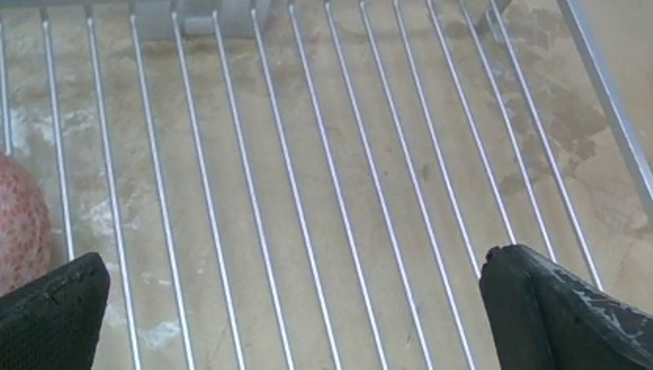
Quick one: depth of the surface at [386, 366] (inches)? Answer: 15.2
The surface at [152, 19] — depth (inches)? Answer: 16.1
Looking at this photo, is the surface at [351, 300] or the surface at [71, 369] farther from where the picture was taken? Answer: surface at [351, 300]
